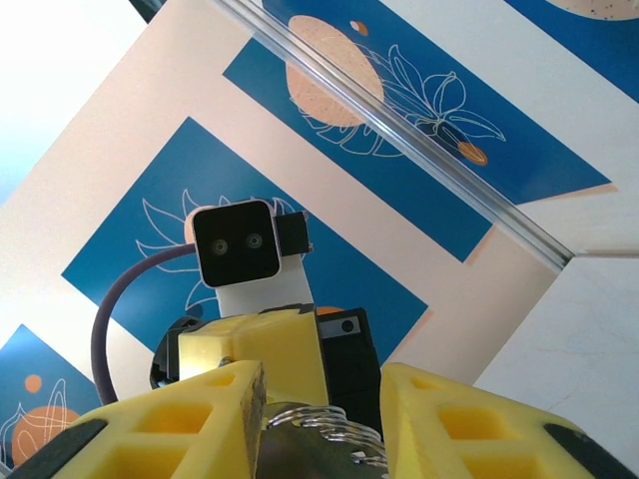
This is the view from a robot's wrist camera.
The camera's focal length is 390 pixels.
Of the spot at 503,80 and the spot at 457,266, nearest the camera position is the spot at 503,80.
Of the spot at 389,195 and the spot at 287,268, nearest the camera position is the spot at 287,268.
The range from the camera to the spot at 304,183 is 78.7 centimeters.
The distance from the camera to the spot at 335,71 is 76.7 centimeters.
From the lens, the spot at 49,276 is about 79.0 centimeters away.
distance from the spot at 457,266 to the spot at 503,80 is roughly 39.4 centimeters
